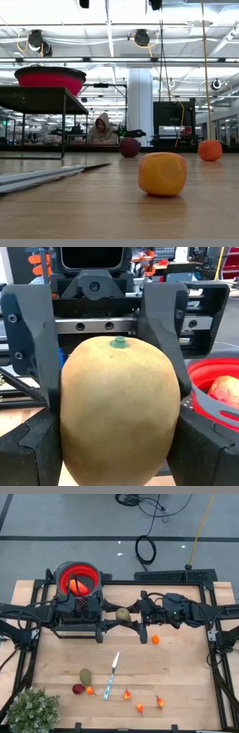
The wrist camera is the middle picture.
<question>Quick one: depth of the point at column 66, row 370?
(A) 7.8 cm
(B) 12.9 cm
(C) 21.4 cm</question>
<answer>A</answer>
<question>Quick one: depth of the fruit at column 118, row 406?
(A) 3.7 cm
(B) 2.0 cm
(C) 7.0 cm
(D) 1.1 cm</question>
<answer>C</answer>
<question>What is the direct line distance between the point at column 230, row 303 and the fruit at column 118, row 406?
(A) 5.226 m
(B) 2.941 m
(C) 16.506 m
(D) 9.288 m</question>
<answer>A</answer>
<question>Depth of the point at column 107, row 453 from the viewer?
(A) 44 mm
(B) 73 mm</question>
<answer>B</answer>
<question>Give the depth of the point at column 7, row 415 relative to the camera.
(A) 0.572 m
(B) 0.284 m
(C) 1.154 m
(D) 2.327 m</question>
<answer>A</answer>
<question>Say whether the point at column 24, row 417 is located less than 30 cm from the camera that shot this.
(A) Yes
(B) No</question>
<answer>B</answer>
